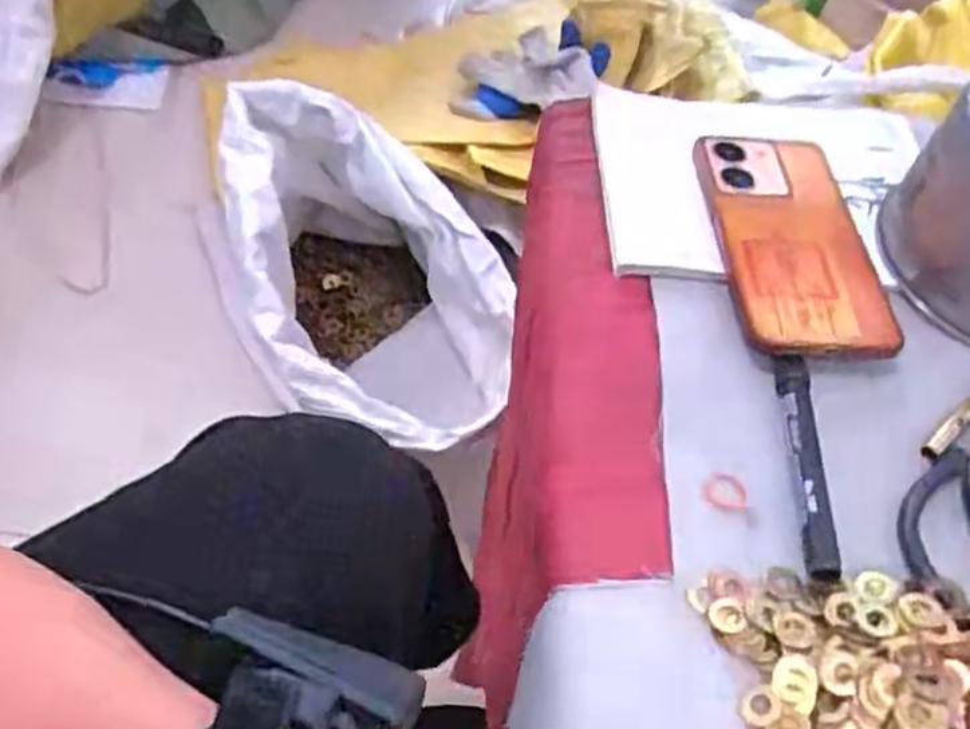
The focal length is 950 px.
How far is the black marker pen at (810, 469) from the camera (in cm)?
43.3
